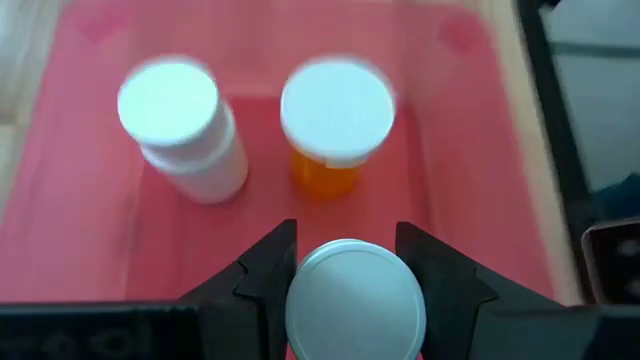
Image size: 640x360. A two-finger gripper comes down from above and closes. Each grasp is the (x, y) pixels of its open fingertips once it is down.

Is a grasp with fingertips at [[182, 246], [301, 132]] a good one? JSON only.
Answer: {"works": false, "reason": "slips"}

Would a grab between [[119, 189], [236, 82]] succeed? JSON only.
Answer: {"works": true}

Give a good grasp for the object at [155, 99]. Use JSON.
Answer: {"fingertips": [[128, 177], [250, 107]]}

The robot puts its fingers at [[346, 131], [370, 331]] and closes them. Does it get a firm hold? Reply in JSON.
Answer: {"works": false, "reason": "finger_hits_object"}

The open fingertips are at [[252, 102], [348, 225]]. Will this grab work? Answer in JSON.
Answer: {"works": false, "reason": "blocked"}

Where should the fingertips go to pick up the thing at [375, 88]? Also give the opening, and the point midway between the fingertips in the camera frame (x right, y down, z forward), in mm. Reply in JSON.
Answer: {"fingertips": [[259, 124], [399, 154]], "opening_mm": 66, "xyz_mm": [4, -20, 150]}

